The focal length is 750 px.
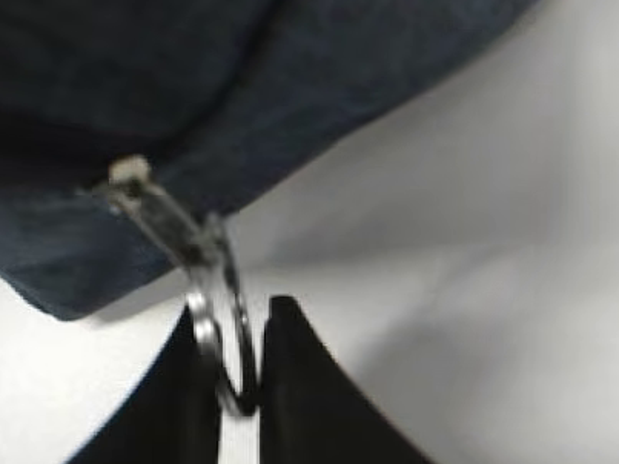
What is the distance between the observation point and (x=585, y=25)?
0.15 m

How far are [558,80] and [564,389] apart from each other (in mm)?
59

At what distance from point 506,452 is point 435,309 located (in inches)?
1.12

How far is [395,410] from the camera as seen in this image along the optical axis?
0.15 metres

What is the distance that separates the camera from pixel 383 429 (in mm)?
83

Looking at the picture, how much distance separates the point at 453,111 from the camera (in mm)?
160

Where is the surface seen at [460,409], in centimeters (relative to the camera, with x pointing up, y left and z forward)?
(-3.3, -2.8, 14.8)

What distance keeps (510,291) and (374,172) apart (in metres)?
0.04

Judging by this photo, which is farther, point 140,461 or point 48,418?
point 48,418

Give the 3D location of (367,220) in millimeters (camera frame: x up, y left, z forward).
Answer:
(3, -12, 162)

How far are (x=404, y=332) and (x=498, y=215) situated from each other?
0.03m

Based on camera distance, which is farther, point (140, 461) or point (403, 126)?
point (403, 126)

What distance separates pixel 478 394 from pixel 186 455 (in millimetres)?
84

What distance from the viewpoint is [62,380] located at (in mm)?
181

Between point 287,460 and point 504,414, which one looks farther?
point 504,414

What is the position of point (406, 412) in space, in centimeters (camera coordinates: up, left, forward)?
(-3.5, -1.9, 15.2)

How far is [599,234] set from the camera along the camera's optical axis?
0.14 metres

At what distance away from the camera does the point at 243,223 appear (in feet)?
0.56

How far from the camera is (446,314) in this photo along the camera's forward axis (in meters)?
0.15

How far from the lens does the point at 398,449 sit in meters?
0.08
